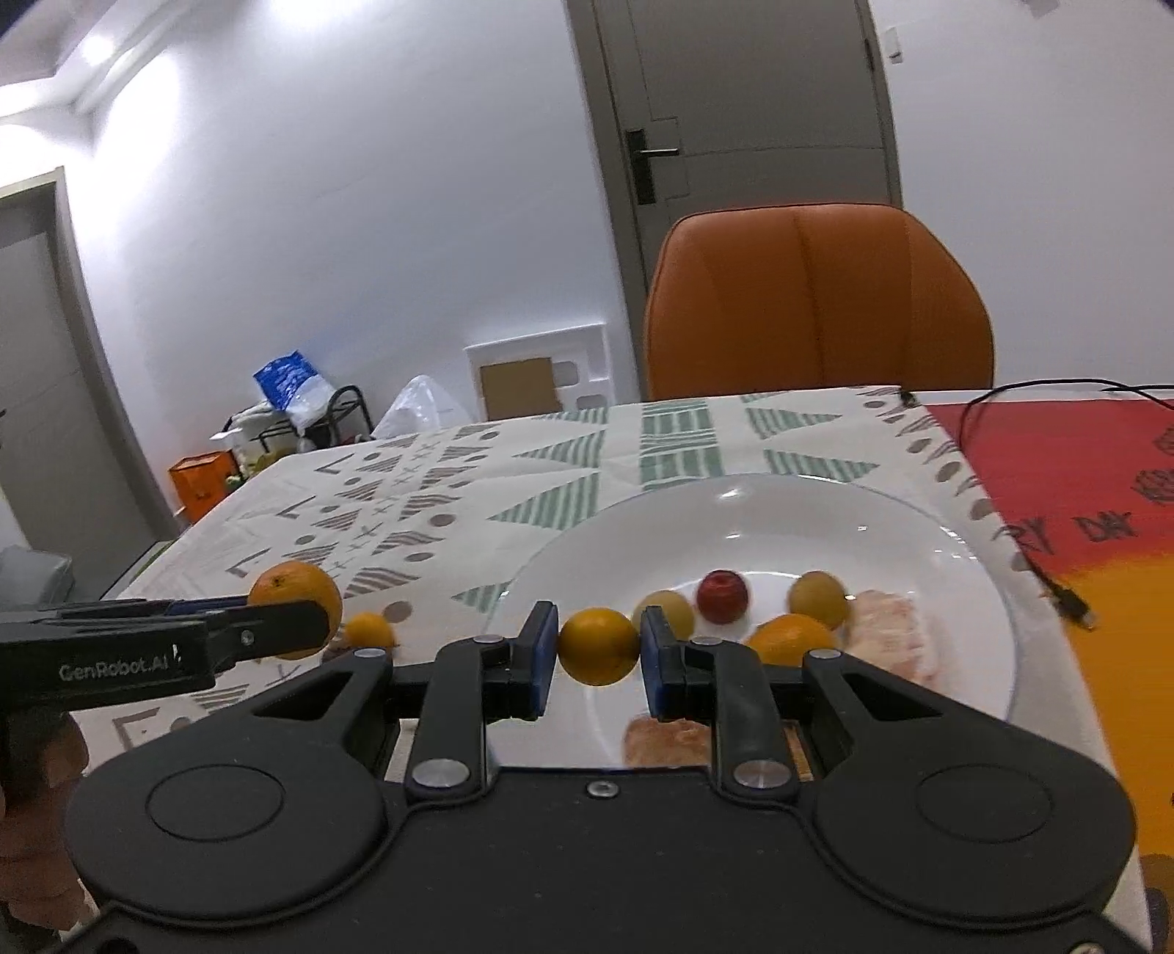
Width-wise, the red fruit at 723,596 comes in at 25 mm.
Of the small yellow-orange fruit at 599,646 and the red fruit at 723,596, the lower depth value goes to the small yellow-orange fruit.
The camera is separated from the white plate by 192 mm.
